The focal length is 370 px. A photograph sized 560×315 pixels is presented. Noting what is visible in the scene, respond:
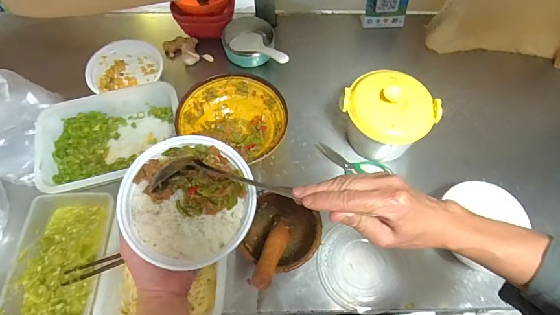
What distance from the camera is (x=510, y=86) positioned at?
0.87 meters

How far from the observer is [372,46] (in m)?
1.04

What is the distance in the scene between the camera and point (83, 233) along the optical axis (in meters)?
0.73

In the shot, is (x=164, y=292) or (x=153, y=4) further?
(x=153, y=4)

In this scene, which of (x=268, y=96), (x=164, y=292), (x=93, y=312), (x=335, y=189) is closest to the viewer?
(x=335, y=189)

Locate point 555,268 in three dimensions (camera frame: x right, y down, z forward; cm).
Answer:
(26.1, 10.5, 34.1)

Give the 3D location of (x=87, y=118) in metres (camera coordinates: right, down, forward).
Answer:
(-0.418, -0.086, 0.830)

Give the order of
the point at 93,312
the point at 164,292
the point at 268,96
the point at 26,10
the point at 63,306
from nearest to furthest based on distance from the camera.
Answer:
the point at 164,292, the point at 93,312, the point at 63,306, the point at 268,96, the point at 26,10

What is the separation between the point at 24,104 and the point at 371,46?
2.824 feet

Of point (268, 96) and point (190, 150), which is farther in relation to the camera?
point (268, 96)

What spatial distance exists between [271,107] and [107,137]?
37.1 centimetres

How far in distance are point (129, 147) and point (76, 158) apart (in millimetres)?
104

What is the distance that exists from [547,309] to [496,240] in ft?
0.29

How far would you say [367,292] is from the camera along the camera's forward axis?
0.69 meters

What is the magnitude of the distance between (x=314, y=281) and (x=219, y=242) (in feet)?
0.96

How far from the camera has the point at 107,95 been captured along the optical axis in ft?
2.83

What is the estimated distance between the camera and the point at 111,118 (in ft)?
2.80

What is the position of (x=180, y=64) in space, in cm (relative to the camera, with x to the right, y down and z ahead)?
(-25.4, -24.1, 95.7)

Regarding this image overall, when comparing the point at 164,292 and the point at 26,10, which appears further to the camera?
the point at 26,10

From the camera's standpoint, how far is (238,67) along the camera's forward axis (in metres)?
0.94

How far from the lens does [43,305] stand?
2.220 feet

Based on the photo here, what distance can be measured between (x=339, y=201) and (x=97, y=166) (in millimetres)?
624

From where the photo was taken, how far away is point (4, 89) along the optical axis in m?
0.79
